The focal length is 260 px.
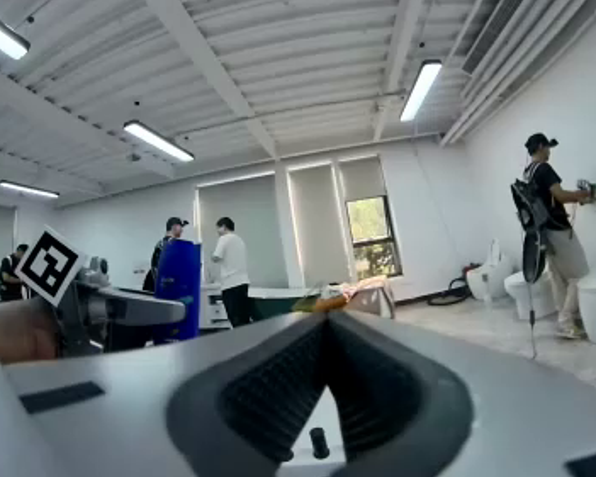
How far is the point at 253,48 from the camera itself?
1.844 m

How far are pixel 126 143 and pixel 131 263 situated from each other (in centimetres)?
225.7

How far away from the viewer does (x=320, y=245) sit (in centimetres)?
419.5

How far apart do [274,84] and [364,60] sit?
98.0 centimetres

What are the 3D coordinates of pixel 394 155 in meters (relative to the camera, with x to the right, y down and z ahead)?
(1.638, -1.386, 3.990)

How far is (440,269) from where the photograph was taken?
3744 millimetres

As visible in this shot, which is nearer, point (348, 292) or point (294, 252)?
point (348, 292)

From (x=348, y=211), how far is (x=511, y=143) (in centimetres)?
266.7

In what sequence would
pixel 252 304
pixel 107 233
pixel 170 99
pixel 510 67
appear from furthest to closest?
pixel 107 233 → pixel 252 304 → pixel 170 99 → pixel 510 67

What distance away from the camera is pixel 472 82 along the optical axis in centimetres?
232.9

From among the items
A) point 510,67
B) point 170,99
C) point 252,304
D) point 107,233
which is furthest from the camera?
point 107,233

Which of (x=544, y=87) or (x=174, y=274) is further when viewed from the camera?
(x=544, y=87)

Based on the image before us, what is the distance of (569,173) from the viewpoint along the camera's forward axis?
66.55 inches

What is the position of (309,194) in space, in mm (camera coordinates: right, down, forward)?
(192, -729, 4246)

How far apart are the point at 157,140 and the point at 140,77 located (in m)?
0.719

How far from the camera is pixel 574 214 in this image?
1.508 meters

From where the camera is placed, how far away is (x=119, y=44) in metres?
1.527

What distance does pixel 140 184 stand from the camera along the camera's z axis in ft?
14.195

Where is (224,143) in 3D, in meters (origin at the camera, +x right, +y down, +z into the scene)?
(-1.125, -1.385, 3.652)

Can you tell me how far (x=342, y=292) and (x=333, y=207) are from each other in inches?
70.77

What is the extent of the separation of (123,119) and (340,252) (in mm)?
3539

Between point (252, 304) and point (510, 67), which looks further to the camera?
point (252, 304)

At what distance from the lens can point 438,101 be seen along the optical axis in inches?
115.18
